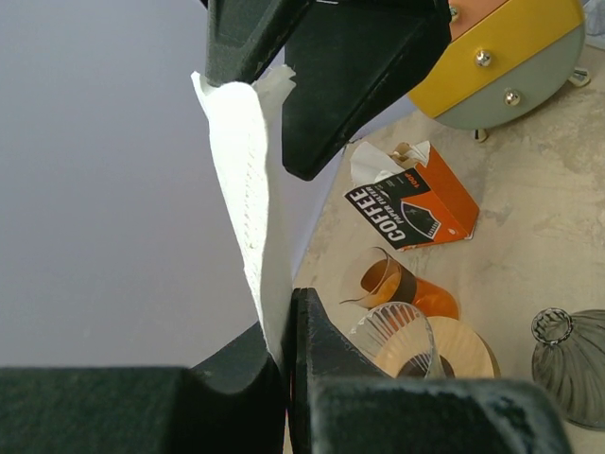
Prompt: Is pixel <115, 288> in excess of 43 centimeters from the lens? Answer in JSON.
Response: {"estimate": true}

Prompt: Pixel <321, 113> or pixel <62, 269>: which one is farther away from the camera? Answer in JSON.
Response: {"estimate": "pixel <62, 269>"}

Prompt: Which is farther from the spot the photo was taken from, pixel <420, 194> or pixel <146, 166>? Answer in JSON.
Response: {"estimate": "pixel <146, 166>"}

